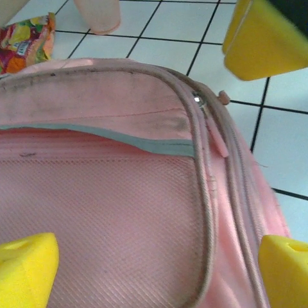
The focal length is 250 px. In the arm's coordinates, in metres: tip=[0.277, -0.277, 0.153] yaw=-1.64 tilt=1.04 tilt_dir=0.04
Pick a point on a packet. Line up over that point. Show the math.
Packet: at (8, 48)
Spot straight below the gripper: (187, 286)
Gap right in the image ≈ -0.250 m
Gap up in the image ≈ 0.325 m
Image right, in the arm's axes = (cos(yaw), sin(yaw)) = (cos(-1.64), sin(-1.64)) = (-0.069, -0.998)
Image up, in the arm's axes = (-sin(yaw), cos(yaw)) = (0.998, -0.069)
Move = gap right × image right + gap up × image up = -0.250 × (-0.069, -0.998) + 0.325 × (0.998, -0.069) = (0.342, 0.227) m
New position = tip + move = (0.277, -0.277) + (0.342, 0.227) = (0.619, -0.050) m
Length of the move = √(0.342² + 0.227²) = 0.410 m
Lined up to begin with (within 0.02 m)? 0.410 ≥ 0.02, so no
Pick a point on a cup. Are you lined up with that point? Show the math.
Cup: at (98, 13)
Spot straight below the gripper: (187, 286)
Gap right in the image ≈ -0.108 m
Gap up in the image ≈ 0.369 m
Image right, in the arm's axes = (cos(yaw), sin(yaw)) = (cos(-1.64), sin(-1.64)) = (-0.069, -0.998)
Image up, in the arm's axes = (-sin(yaw), cos(yaw)) = (0.998, -0.069)
Move = gap right × image right + gap up × image up = -0.108 × (-0.069, -0.998) + 0.369 × (0.998, -0.069) = (0.376, 0.082) m
New position = tip + move = (0.277, -0.277) + (0.376, 0.082) = (0.653, -0.195) m
Length of the move = √(0.376² + 0.082²) = 0.385 m
Lined up (within 0.02 m)? 0.385 ≥ 0.02, so no
